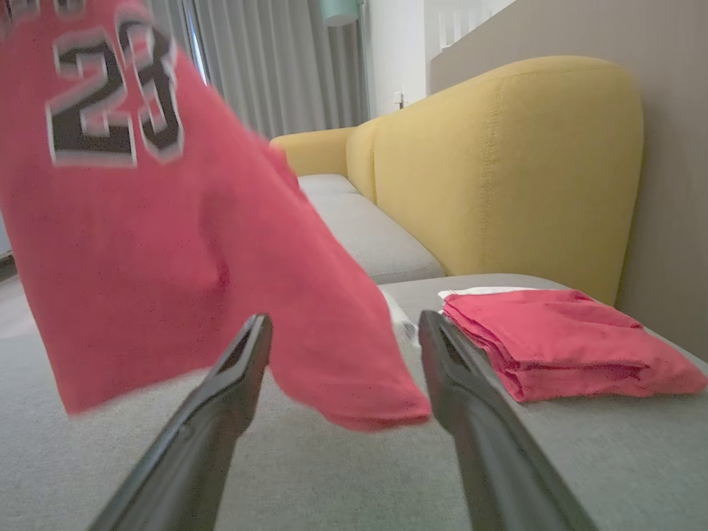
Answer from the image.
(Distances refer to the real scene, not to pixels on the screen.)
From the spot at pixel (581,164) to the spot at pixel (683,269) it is 24.4 centimeters.
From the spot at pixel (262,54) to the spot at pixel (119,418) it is 379.4 centimeters.
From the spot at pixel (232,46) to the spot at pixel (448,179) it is 342.0 centimeters.
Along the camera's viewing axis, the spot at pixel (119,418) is 27.7 centimeters out.
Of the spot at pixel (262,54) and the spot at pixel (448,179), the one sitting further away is the spot at pixel (262,54).
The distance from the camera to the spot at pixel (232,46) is 335.7 centimeters.
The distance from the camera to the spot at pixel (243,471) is 22.7 centimeters.
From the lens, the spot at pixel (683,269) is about 60.9 centimeters away.
